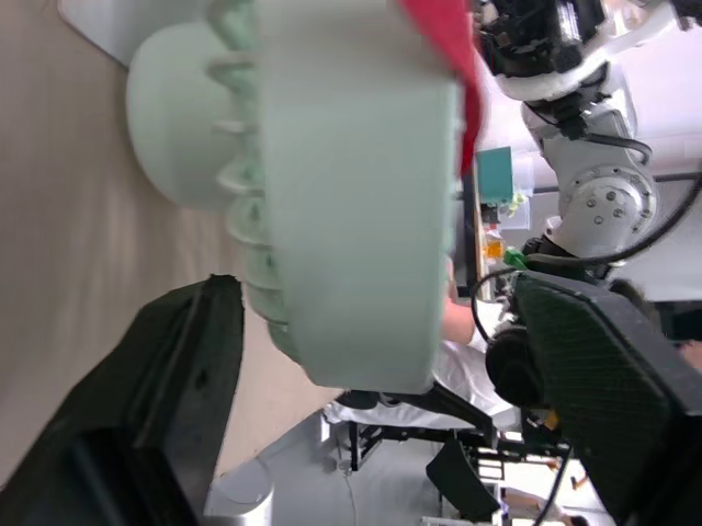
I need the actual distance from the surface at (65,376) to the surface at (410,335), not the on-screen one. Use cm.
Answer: They're about 7.1 cm apart.
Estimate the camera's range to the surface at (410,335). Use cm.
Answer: Roughly 7.5 cm from the viewpoint.
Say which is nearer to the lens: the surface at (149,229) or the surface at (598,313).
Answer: The surface at (598,313), I think.
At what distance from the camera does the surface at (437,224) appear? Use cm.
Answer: Close to 6.5 cm.
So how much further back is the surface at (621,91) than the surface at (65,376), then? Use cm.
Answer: It's 14.4 cm deeper.
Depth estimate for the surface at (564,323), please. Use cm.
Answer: 8.0 cm or so.
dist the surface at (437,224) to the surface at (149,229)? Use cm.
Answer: The distance is about 8.0 cm.
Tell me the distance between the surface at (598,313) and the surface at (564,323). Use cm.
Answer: Estimated: 0.9 cm.
